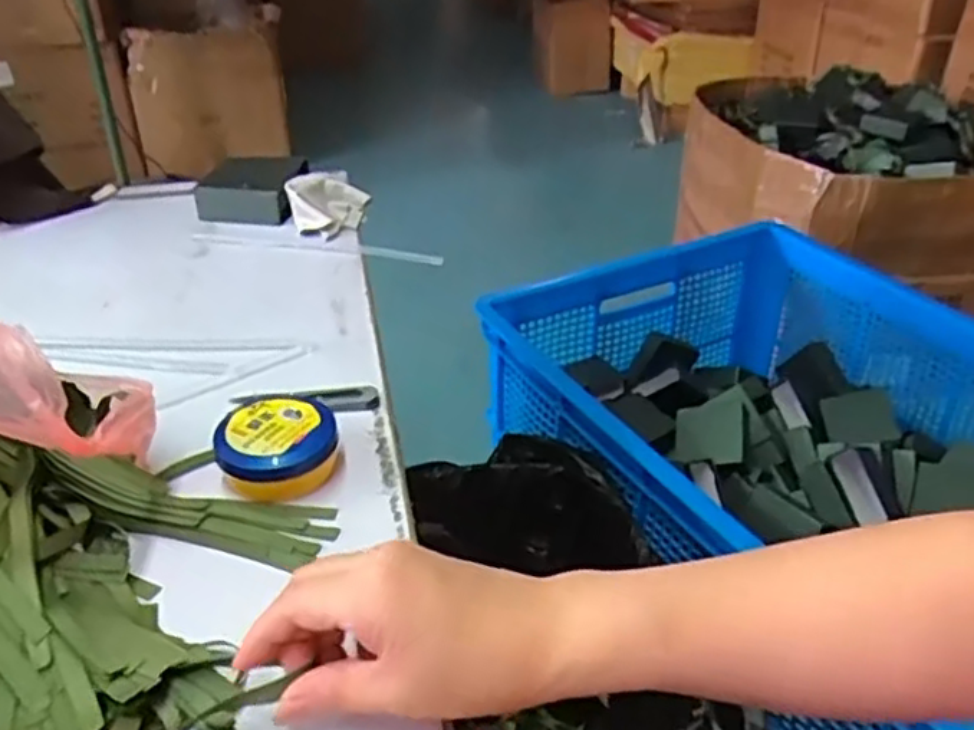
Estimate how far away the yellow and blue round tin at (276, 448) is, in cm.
51.7
